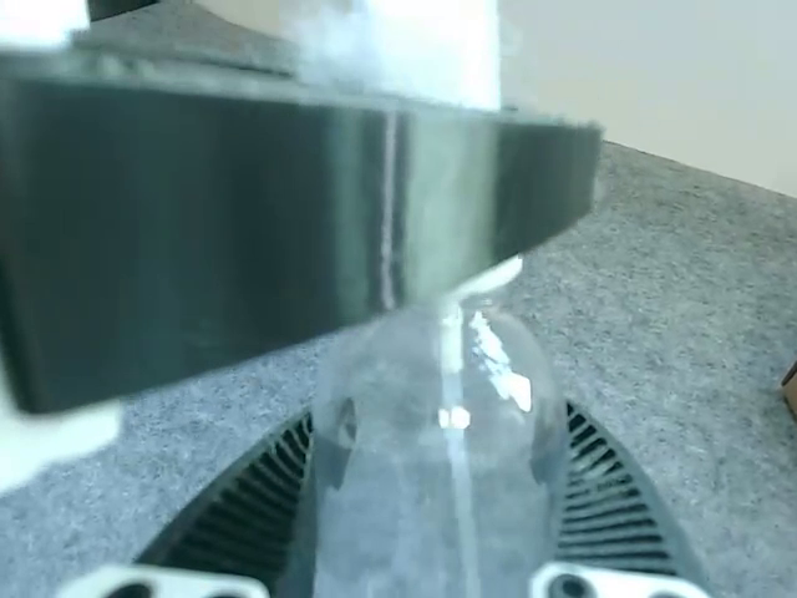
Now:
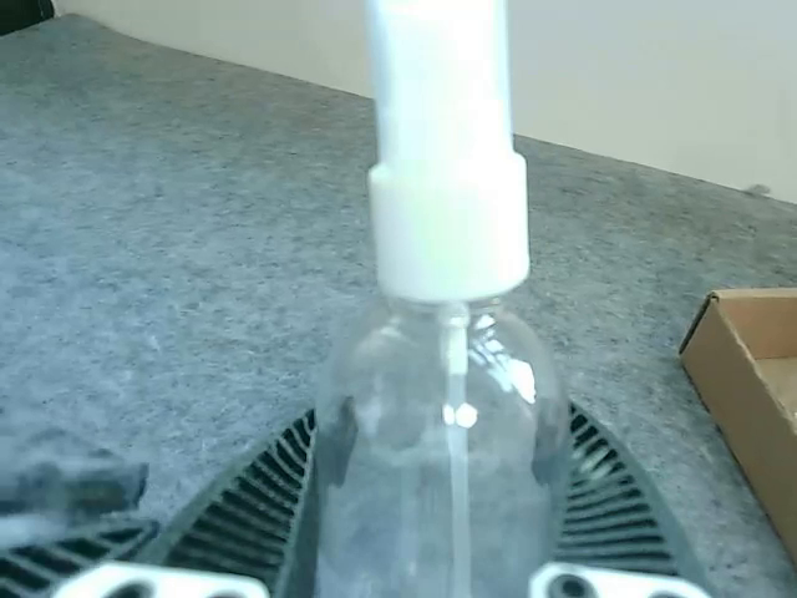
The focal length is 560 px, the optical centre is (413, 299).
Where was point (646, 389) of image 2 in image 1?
[744, 420]
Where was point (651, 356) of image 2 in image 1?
[750, 386]
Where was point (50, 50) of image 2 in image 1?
[156, 33]
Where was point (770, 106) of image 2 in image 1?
out of view
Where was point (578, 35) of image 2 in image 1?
[689, 43]
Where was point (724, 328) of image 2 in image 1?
out of view
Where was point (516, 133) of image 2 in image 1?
[610, 141]
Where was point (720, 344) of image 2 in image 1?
out of view
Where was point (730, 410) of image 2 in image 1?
out of view
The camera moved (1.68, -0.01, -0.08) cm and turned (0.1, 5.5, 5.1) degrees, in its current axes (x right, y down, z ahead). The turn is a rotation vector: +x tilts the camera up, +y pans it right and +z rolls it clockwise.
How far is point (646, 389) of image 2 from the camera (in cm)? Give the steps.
Match in image 1: (744, 420)
Lens distortion: small
Without the rotation = (744, 420) rotated by (-0.1, -5.5, -5.1) degrees = (684, 389)
Shift in x = 684 - 646 = 38 px
Pixels from centre = 684 - 413 = 271 px
Depth = (focal length · move right - pixels from centre · move ahead) / shift = (560 · 1.68 - 271 · (-0.08)) / 38 = (940.8 - (-21.68)) / 38 = 962.48 / 38 = 25.3 cm
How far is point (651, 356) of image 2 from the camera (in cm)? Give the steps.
Match in image 1: (750, 386)
Lens distortion: small
Without the rotation = (750, 386) rotated by (-0.1, -5.5, -5.1) degrees = (687, 356)
Shift in x = 687 - 651 = 36 px
Pixels from centre = 687 - 413 = 274 px
Depth = (focal length · move right - pixels from centre · move ahead) / shift = (560 · 1.68 - 274 · (-0.08)) / 36 = (940.8 - (-21.92)) / 36 = 962.72 / 36 = 26.7 cm
